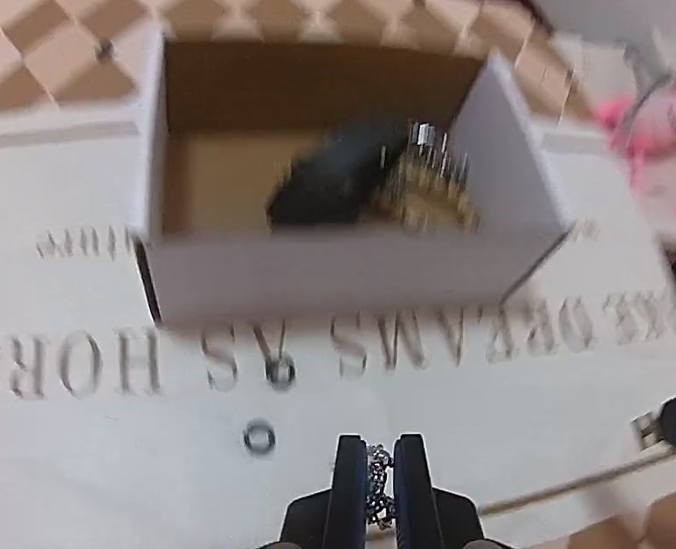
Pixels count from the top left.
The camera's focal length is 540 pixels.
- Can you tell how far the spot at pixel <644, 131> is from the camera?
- 74.8 cm
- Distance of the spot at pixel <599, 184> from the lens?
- 34.5 cm
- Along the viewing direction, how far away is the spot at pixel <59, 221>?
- 24.7 cm
